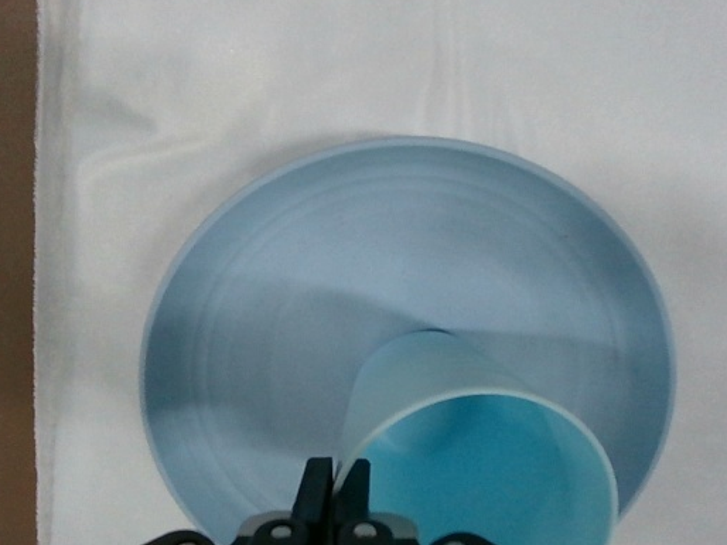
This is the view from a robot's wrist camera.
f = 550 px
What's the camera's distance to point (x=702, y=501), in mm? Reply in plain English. That's 234 millimeters.
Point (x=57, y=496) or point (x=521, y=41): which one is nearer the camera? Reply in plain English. Point (x=521, y=41), I think.
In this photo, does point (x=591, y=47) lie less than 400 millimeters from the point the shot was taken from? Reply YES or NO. YES
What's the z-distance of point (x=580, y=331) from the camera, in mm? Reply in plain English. Close to 208 millimeters.
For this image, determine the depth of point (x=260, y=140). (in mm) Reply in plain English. Close to 198 millimeters.
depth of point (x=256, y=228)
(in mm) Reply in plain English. That's 200 millimeters.
